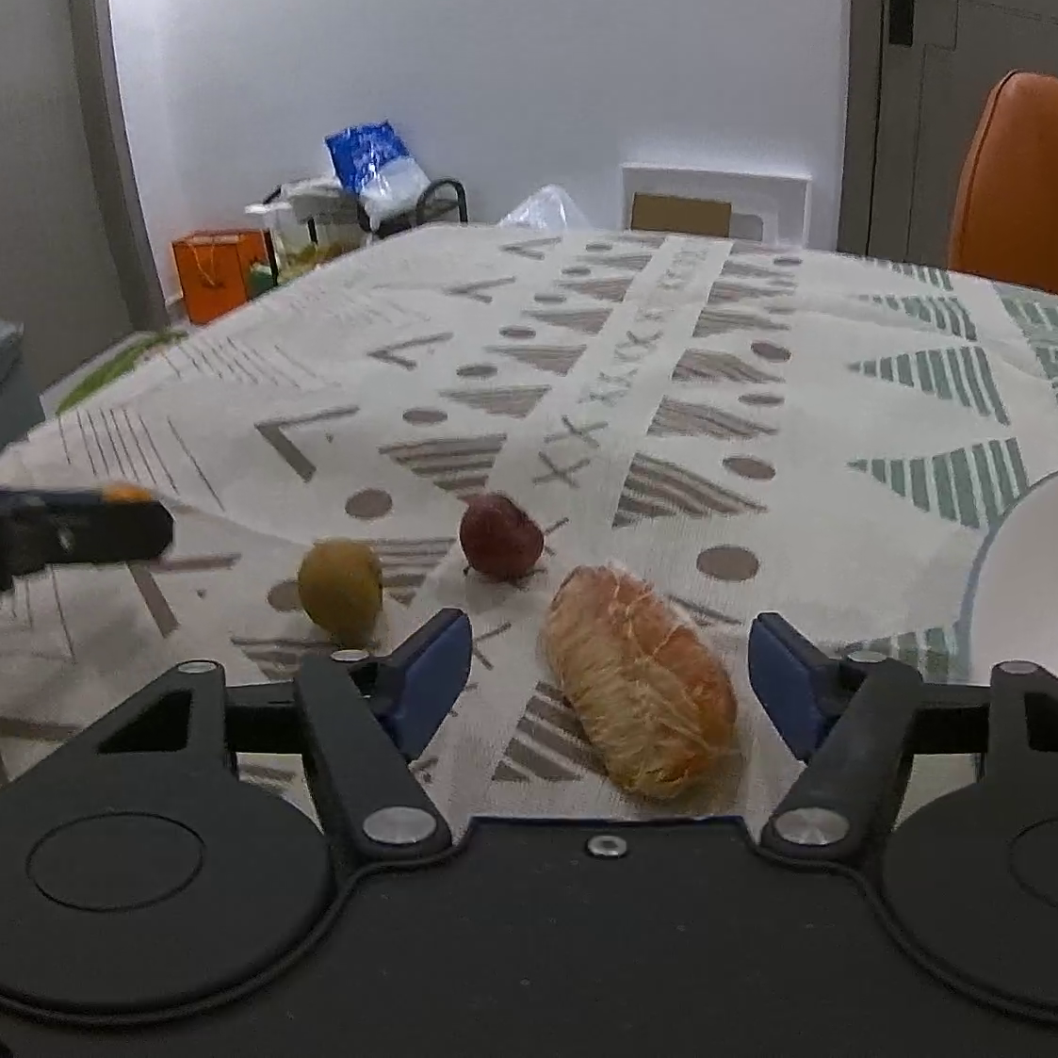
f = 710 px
Question: Can you tell me whether the peeled segment or the red fruit at x=501, y=536 is smaller in real life?
a) the red fruit
b) the peeled segment
Answer: a) the red fruit

Question: Take the red fruit at x=501, y=536 as the reference point: in the frame, is the peeled segment up or down from it?
a) down
b) up
Answer: a) down

